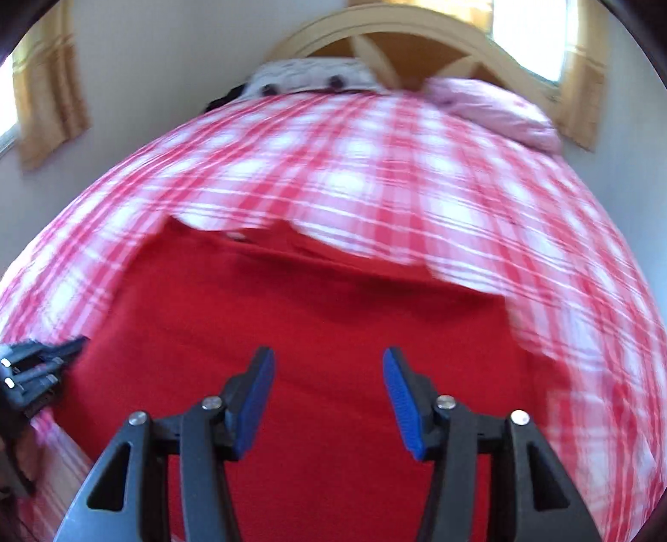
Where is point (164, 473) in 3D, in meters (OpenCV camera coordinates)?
(-0.050, 0.060, 0.048)

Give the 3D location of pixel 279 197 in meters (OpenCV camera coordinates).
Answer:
(-0.068, -0.094, 0.322)

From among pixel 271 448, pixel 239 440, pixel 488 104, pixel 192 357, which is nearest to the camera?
pixel 239 440

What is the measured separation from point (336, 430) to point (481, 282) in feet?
0.661

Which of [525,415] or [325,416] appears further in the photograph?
[325,416]

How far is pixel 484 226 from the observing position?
12.59 inches

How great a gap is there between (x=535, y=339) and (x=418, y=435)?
0.719 feet

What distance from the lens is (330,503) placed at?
0.345 ft

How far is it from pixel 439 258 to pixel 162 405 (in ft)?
0.938

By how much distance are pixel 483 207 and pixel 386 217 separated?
18.0 cm

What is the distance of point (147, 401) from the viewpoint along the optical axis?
0.131 metres

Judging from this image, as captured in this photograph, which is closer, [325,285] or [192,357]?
[192,357]

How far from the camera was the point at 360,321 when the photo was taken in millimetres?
196

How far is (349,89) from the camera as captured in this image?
88.8 cm

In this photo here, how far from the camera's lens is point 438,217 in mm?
322

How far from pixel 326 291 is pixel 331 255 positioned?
1.87 inches

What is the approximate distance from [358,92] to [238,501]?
47.23 inches

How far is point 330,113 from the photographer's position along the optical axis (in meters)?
0.657

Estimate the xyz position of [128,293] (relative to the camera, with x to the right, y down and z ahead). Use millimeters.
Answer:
(-178, 17, 179)

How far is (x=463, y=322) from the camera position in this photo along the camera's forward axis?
0.654ft

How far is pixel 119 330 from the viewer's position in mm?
153

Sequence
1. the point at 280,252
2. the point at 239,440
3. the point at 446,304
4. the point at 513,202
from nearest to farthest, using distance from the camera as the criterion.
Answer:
the point at 239,440, the point at 446,304, the point at 280,252, the point at 513,202
